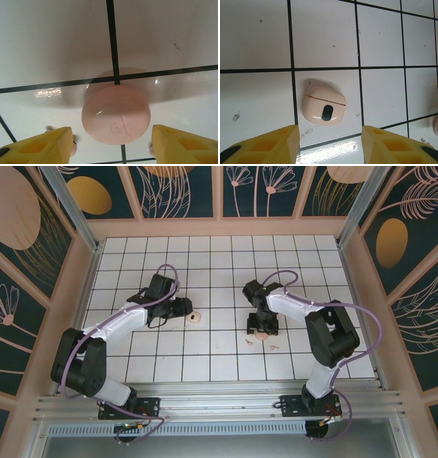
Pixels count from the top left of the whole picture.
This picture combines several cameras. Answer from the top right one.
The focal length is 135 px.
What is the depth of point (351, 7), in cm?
20.1
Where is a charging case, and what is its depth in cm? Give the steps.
Position in the image: (324, 110)
Opposite edges: (304, 101), (344, 111)
Span in pixels = sqrt((344 - 304)^2 + (111 - 101)^2) = 41 px
Actual span ≈ 5.1 cm
Depth = focal length * actual span / span in pixels = 135 * 5.1 / 41 = 16.8 cm
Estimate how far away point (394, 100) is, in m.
0.233
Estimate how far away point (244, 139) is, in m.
0.145
